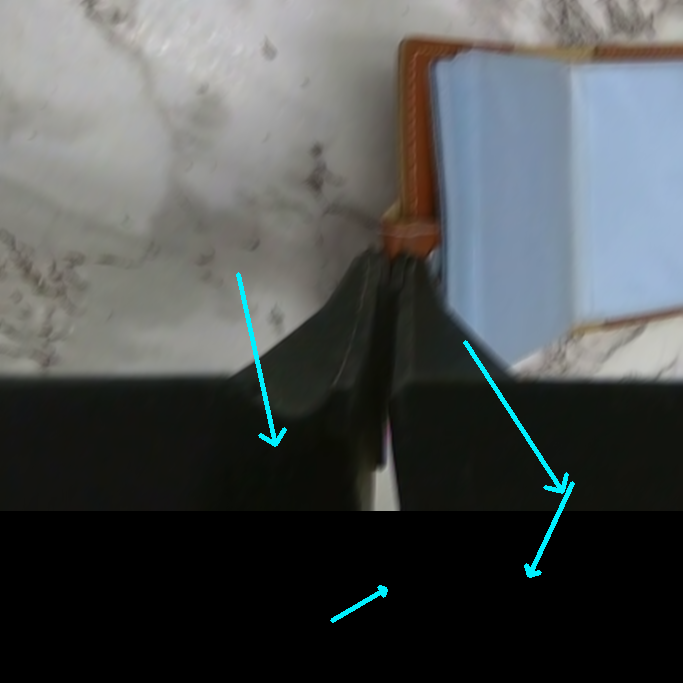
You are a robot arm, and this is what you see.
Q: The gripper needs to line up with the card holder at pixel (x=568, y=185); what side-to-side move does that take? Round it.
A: 5 centimetres to the right.
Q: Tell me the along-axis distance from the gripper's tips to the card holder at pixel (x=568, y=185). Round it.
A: Roughly 4 centimetres.
